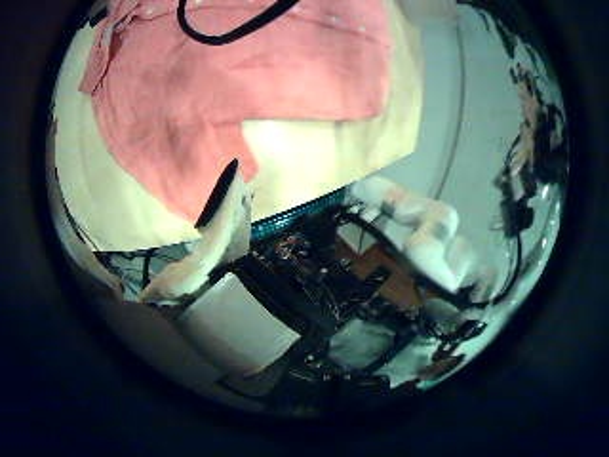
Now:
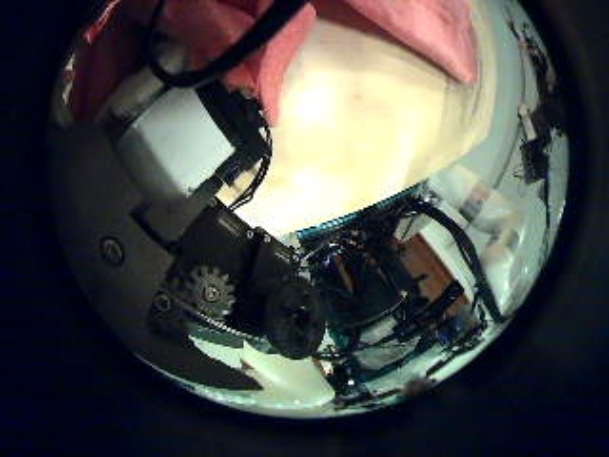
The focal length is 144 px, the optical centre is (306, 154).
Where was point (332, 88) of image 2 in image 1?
[252, 134]
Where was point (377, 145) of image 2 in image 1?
[286, 164]
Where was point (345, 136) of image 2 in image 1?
[262, 159]
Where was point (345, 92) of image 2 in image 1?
[260, 135]
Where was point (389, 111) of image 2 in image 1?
[290, 143]
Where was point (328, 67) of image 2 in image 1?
[249, 123]
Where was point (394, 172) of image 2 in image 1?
[306, 181]
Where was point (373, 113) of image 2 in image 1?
[279, 145]
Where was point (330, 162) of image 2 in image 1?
[255, 175]
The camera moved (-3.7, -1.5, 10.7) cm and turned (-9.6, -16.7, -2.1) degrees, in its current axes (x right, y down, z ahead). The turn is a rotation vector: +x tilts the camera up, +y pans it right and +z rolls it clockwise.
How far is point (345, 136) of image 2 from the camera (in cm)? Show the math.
In image 1: (262, 159)
Lens distortion: small
Without the rotation = (262, 159) rotated by (9.6, 16.7, 2.1) degrees = (305, 134)
Parallax in x = 305 - 345 = -40 px
Pixels from centre = 305 - 306 = -1 px
Depth = (focal length * move right - pixels from centre * move ahead) / parallax = (144 * (-3.7) - (-1) * 10.7) / (-40) = (-532.8 - (-10.7)) / (-40) = -522.1 / (-40) = 13.1 cm
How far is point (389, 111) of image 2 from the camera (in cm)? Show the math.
In image 1: (290, 143)
Lens distortion: too large to triangulate
Depth ~ 12.8 cm
